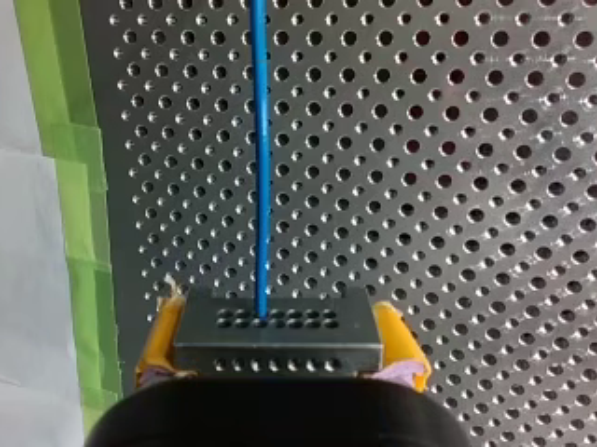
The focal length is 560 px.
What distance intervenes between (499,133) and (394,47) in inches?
2.99

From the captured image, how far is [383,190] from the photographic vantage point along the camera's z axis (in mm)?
354

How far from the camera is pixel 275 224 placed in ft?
1.249

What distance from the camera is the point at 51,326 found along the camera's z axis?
0.478m

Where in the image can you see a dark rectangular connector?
(277, 334)

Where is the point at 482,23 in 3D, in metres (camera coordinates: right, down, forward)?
(0.097, -0.106, 0.307)

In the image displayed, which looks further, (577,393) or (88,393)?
(88,393)

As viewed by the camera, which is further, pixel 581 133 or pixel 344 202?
pixel 344 202

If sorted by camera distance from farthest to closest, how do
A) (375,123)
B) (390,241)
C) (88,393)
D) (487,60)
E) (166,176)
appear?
(88,393) > (166,176) > (390,241) > (375,123) > (487,60)

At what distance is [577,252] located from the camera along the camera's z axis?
344 mm

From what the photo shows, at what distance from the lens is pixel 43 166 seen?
413 mm

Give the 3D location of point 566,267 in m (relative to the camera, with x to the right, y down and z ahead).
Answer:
(0.159, 0.026, 0.344)

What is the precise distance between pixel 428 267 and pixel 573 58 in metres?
0.142

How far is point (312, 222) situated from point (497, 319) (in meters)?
0.133

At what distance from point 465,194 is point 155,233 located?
21.7cm

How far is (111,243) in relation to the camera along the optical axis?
1.386ft

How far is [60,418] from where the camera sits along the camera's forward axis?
0.517 metres

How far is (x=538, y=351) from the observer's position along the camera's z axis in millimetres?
368
